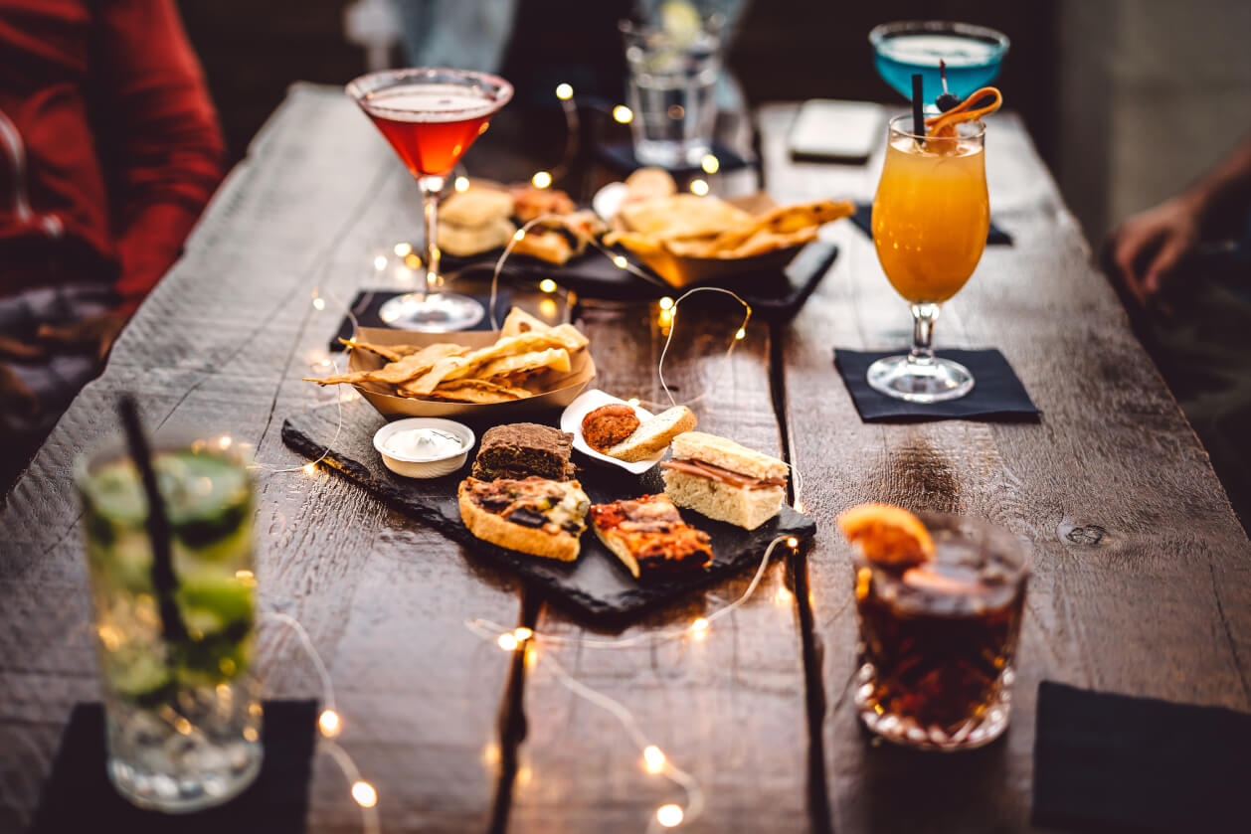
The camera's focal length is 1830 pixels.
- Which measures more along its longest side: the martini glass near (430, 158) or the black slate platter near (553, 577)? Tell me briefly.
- The black slate platter, I'd say.
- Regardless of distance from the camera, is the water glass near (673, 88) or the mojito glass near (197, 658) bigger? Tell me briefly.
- Looks like the mojito glass.
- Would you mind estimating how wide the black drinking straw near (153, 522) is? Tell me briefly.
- Maybe 8 millimeters.
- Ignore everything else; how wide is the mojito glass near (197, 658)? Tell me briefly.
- Probably around 65 millimeters.
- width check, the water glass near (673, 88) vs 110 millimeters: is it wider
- No
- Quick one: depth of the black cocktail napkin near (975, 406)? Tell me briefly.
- 1083 millimeters, roughly.
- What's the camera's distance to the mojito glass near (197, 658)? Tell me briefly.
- Close to 758 millimeters.
